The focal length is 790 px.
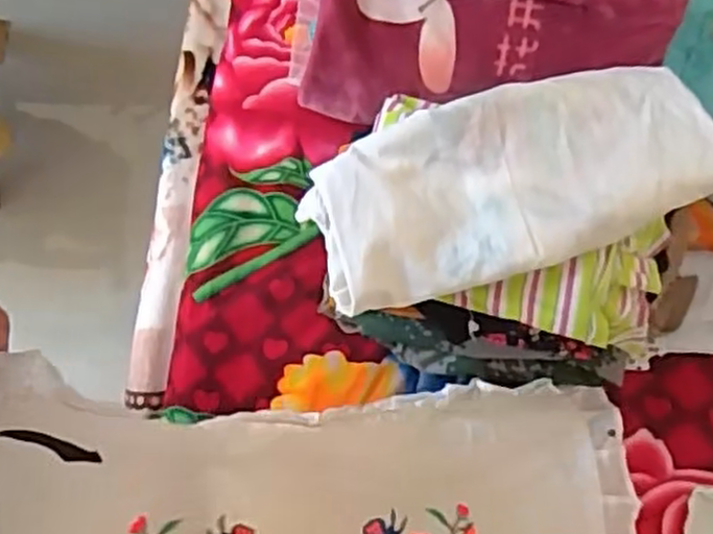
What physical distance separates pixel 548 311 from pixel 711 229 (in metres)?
0.314

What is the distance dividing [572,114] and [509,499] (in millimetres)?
379

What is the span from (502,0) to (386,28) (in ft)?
0.371

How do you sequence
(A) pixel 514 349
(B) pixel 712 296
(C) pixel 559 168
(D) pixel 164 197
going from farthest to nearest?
(D) pixel 164 197 → (B) pixel 712 296 → (A) pixel 514 349 → (C) pixel 559 168

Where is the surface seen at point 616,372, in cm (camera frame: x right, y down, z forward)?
(24.5, 9.9, 75.7)

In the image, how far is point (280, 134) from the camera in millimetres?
885

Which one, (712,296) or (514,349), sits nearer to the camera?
(514,349)

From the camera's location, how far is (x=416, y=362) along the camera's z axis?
784 millimetres

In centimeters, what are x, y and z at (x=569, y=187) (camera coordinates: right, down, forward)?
(17.0, -6.5, 63.2)

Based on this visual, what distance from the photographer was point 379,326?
78.3 cm

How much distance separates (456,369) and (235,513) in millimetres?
248

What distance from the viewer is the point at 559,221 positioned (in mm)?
631

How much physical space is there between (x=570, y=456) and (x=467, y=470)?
0.351ft

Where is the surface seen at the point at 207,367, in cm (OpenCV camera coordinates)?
(-16.2, 10.7, 85.0)

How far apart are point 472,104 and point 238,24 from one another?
38.1 cm

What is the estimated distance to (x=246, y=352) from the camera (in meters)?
0.844

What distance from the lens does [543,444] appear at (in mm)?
795

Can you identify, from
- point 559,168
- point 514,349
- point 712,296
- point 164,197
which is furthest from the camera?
point 164,197

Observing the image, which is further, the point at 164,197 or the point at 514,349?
the point at 164,197

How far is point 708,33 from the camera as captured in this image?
2.568ft

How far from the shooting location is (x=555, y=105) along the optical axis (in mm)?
649

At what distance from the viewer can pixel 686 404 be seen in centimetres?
83.2
